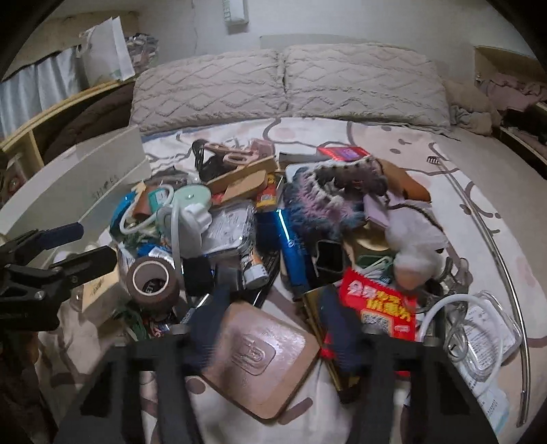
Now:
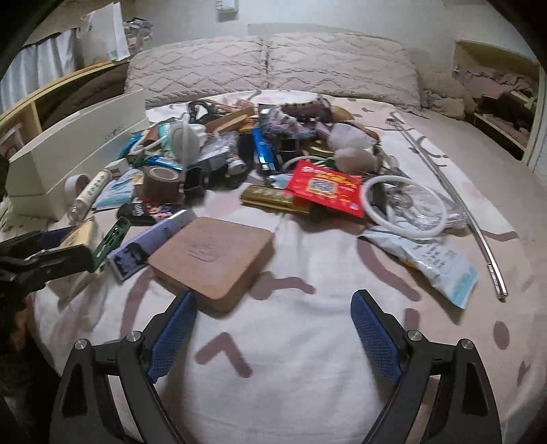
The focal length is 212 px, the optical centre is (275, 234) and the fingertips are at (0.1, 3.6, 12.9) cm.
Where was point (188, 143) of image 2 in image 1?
[180, 239]
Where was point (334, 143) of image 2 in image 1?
[393, 245]
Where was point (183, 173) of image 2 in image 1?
[181, 275]
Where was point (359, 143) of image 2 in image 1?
[427, 250]
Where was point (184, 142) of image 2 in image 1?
[174, 239]
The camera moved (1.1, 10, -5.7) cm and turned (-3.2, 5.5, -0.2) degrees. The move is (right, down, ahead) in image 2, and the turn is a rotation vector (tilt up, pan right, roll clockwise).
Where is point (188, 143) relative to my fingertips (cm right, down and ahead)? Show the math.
In image 1: (180, 239)
Lens distortion: too large to triangulate
Estimated depth ≈ 21.7 cm
Right of the camera ≈ -10.2 cm
Down from the camera ≈ -10.8 cm
Offset = (right, down, depth) − fingertips = (-10.2, -10.8, 21.7) − (0.1, 3.6, 12.9) = (-10.3, -14.4, 8.8) cm
Between the fingers? no
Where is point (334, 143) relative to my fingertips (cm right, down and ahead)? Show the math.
In image 1: (393, 245)
Lens distortion: too large to triangulate
Estimated depth ≈ 20.9 cm
Right of the camera ≈ 6.4 cm
Down from the camera ≈ -10.0 cm
Offset = (right, down, depth) − fingertips = (6.4, -10.0, 20.9) − (0.1, 3.6, 12.9) = (6.3, -13.6, 8.0) cm
Between the fingers? no
